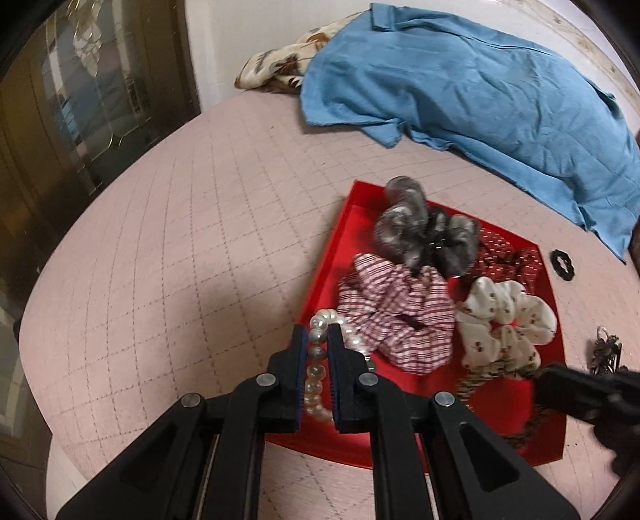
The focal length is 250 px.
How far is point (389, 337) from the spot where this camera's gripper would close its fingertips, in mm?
51

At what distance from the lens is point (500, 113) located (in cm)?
29.9

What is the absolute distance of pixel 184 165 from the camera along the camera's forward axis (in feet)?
1.083

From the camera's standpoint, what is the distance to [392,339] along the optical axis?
0.485 ft

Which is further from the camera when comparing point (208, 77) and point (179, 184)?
point (208, 77)

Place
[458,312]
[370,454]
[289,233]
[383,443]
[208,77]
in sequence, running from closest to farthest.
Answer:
[383,443], [370,454], [458,312], [289,233], [208,77]

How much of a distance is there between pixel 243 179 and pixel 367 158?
183mm

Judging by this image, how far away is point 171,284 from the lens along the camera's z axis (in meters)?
0.198

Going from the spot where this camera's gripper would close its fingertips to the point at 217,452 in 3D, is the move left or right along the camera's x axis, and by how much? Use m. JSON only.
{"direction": "left", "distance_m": 0.026}

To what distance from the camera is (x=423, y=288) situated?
154 mm

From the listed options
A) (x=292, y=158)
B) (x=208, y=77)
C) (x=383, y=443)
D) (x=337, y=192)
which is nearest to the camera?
(x=383, y=443)

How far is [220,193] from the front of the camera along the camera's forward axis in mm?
278

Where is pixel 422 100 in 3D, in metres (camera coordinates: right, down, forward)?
(0.197, -0.315, 0.350)

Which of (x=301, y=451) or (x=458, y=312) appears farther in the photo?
(x=458, y=312)

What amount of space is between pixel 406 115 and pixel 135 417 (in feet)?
1.890

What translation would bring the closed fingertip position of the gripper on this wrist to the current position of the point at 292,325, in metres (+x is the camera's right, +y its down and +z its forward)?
(-0.018, 0.007, 0.048)

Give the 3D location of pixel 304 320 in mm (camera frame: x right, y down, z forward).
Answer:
(-8, 32, 152)

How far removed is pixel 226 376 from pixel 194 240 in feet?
0.475

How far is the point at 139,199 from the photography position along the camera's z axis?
284 millimetres

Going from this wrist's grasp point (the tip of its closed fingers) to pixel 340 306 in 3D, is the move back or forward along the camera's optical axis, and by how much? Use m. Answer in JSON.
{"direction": "forward", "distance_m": 0.036}

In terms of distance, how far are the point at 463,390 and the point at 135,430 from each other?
0.247 meters

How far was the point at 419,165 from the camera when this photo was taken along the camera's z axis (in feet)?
1.116

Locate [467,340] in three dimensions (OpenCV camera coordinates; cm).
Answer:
(10.9, 5.2, 14.9)

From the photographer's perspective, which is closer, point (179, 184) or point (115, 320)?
point (115, 320)

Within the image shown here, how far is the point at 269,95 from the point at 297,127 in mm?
228

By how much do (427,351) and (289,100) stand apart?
22.30 inches

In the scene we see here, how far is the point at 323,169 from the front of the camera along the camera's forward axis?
311 millimetres
